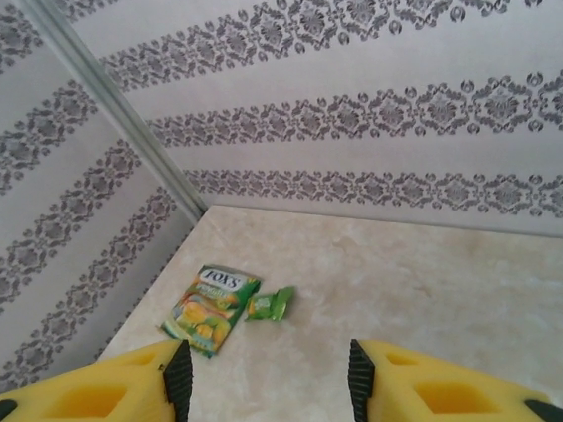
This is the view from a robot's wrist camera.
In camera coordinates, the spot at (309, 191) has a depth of 69 cm.
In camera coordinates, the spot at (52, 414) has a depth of 6 cm.
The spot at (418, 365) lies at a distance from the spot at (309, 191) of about 62 cm.
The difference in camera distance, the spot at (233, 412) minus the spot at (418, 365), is 45 cm.
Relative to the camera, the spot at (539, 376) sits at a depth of 41 cm.
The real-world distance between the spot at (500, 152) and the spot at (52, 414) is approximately 50 cm.
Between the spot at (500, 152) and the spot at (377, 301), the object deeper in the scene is the spot at (377, 301).
